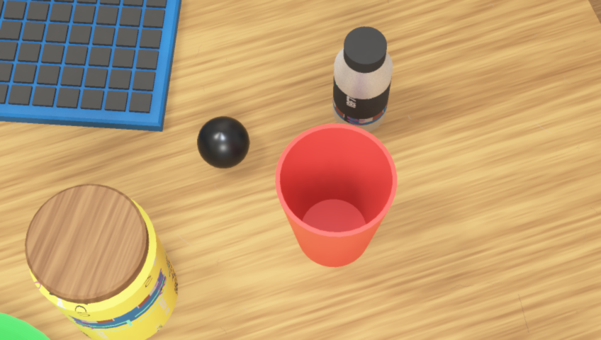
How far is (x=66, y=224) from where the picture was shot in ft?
1.90

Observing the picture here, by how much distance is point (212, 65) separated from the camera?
2.498 feet

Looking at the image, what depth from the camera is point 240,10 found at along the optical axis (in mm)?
781

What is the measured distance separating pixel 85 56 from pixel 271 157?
0.17 m

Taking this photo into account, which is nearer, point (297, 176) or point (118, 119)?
point (297, 176)

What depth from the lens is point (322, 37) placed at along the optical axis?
770mm

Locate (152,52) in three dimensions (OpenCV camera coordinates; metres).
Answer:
(-0.117, -0.094, 0.748)

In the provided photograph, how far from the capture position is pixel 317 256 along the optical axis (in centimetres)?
66.9

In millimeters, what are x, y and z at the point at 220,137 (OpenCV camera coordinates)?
(-59, -24, 694)

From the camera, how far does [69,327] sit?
0.68 m

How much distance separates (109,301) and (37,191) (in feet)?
0.59

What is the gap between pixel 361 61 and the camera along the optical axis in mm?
647

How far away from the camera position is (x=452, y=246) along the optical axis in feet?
2.30

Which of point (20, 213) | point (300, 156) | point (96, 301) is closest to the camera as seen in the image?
point (96, 301)

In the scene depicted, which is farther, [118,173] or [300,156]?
[118,173]

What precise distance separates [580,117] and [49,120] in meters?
0.41

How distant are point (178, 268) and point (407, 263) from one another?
16.9 cm
